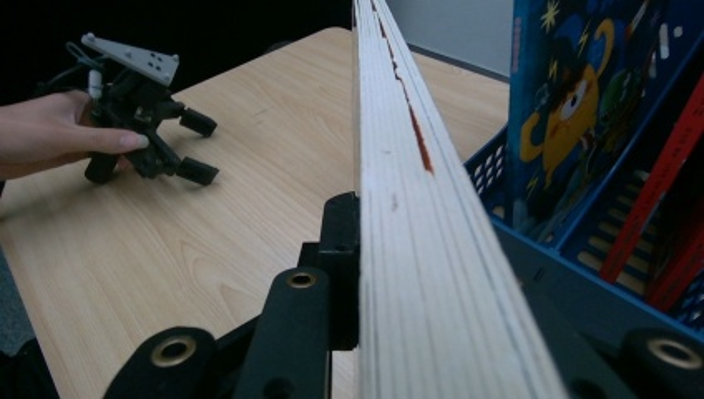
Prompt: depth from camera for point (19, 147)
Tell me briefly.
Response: That's 12 in.

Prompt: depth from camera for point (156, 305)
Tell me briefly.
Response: That's 12 in.

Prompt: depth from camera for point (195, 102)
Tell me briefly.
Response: That's 21 in.

